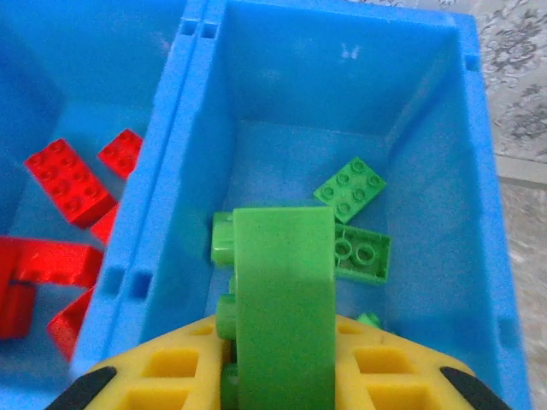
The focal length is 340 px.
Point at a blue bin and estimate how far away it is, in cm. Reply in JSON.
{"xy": [82, 63], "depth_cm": 23.9}
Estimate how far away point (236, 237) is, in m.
0.064
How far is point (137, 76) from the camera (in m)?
0.243
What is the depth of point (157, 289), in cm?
13.2
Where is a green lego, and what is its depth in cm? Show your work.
Pixel: (355, 184)
Edge pixels: (335, 174), (365, 204)
Size in pixels = √((365 − 335)² + (204 − 174)²) = 42 px
Physical size ≈ 3.1 cm
Distance = focal length × physical size / size in pixels = 340 × 3.1 / 42 = 25.1 cm
